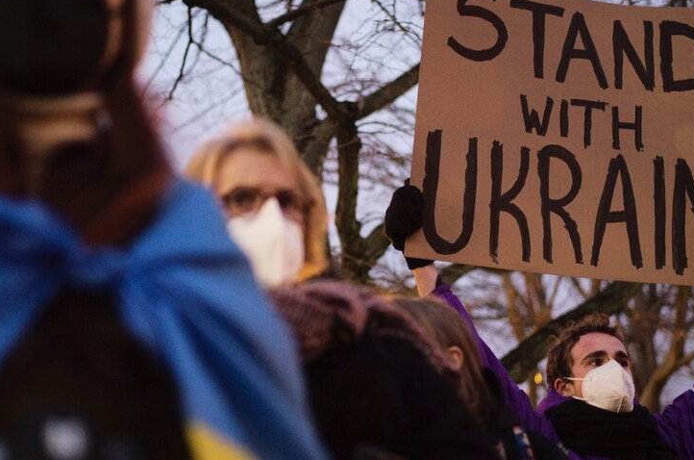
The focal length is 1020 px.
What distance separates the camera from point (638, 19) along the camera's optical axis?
4.41 metres

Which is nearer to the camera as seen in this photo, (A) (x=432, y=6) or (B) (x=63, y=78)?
(B) (x=63, y=78)

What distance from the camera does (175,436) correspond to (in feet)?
3.93

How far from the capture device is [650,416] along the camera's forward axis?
3.80m

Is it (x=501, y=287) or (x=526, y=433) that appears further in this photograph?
(x=501, y=287)

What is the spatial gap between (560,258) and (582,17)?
1093 millimetres

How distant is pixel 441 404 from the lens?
172cm

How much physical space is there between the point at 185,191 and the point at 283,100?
6.36 metres

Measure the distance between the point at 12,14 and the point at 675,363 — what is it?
1456cm

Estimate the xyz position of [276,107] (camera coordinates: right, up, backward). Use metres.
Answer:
(-0.53, 0.91, -7.60)

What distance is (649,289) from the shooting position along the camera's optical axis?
614 inches

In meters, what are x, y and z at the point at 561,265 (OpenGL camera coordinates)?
(0.83, -0.14, -3.94)

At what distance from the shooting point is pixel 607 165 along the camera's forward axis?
415cm

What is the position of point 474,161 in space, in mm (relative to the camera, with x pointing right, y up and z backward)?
(496, 268, -3972)

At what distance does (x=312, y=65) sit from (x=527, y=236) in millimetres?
4288

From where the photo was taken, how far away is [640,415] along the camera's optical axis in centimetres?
369

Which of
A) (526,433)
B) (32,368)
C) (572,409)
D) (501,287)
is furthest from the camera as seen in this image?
(501,287)

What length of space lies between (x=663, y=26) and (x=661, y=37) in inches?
2.1

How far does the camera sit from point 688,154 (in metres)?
4.25

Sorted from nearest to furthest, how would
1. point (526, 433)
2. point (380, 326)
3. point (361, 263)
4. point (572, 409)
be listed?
point (380, 326), point (526, 433), point (572, 409), point (361, 263)

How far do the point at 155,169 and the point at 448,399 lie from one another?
0.68m

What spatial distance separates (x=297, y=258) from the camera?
6.57 feet
